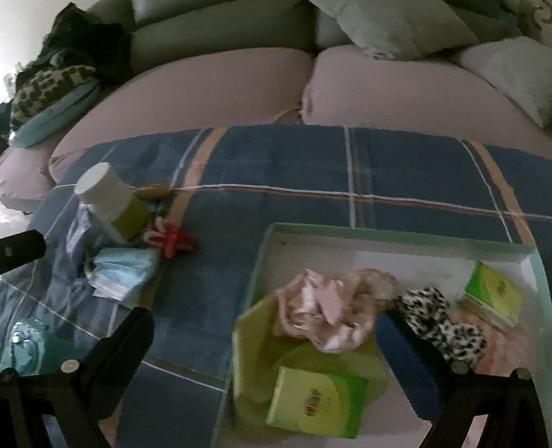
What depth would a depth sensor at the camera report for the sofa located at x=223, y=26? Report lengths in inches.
Estimated at 28.4 inches.
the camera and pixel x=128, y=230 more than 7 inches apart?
Yes
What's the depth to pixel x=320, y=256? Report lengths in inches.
Looks like 9.4 inches.
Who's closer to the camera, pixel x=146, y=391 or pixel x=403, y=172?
The closer one is pixel x=146, y=391.
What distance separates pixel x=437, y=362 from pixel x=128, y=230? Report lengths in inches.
That's roughly 11.7 inches.
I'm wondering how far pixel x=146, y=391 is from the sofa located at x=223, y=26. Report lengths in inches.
roughly 39.1 inches
